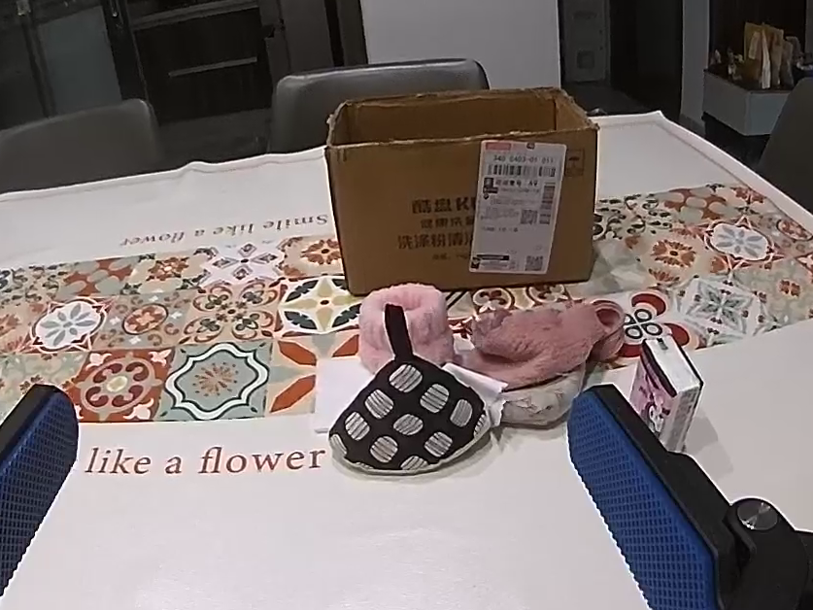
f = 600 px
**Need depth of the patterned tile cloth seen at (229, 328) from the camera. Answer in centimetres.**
Its depth is about 54.5 centimetres.

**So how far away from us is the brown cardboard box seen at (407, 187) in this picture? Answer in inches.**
19.7 inches, roughly.

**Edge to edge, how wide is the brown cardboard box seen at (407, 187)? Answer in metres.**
Something like 0.228 metres.

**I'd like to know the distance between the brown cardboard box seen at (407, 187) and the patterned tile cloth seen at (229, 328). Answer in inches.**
Straight line: 8.2 inches.

